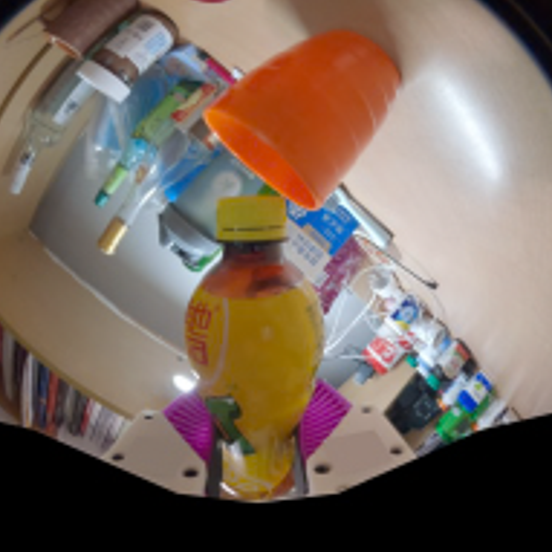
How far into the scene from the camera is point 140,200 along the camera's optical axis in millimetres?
291

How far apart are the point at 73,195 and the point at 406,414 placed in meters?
1.246

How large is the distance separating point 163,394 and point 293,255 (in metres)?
0.339

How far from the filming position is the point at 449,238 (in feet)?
0.683

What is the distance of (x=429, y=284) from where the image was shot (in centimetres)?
33.3

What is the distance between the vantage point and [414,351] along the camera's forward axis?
598mm

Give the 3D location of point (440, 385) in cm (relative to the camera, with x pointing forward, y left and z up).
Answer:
(41.4, -36.0, -23.5)

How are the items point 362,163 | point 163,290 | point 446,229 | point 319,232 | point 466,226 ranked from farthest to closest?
point 163,290 → point 319,232 → point 362,163 → point 446,229 → point 466,226

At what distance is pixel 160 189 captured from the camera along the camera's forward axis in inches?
12.29

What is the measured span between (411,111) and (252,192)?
0.236 meters

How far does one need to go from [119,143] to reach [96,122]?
59 mm

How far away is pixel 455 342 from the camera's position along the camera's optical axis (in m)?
0.425

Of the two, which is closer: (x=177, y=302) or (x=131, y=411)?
(x=131, y=411)

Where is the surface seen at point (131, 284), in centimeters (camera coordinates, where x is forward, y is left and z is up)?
(59.0, 38.0, -2.4)

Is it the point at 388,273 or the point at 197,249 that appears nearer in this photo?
the point at 197,249

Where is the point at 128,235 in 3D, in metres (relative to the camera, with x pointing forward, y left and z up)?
(0.552, 0.368, 0.102)

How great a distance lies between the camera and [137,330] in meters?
0.501

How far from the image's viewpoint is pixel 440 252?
24.7 centimetres

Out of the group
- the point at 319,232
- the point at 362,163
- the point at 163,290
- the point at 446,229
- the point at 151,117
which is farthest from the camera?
the point at 163,290

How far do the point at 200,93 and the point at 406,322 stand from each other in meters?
0.535

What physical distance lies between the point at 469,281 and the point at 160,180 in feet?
1.366

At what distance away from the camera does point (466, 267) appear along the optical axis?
21.5 centimetres

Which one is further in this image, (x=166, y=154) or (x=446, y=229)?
(x=166, y=154)
